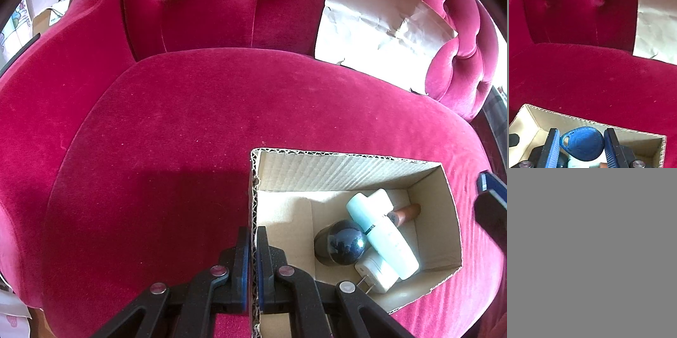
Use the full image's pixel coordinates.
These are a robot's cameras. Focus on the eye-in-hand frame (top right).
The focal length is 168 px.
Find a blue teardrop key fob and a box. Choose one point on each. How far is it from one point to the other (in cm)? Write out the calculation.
Blue teardrop key fob: pixel (584, 145), depth ≈ 11.0 cm
Box: pixel (528, 127), depth ≈ 26.8 cm
Offset across the image ≈ 9.6 cm
Depth offset = 26.8 − 11.0 = 15.8 cm
Straight-line distance = √(offset across the image² + depth offset²) = √(9.6² + 15.8²) = 18.5 cm
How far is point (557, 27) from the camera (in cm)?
52.2
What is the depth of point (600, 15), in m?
0.44
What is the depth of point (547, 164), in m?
0.08
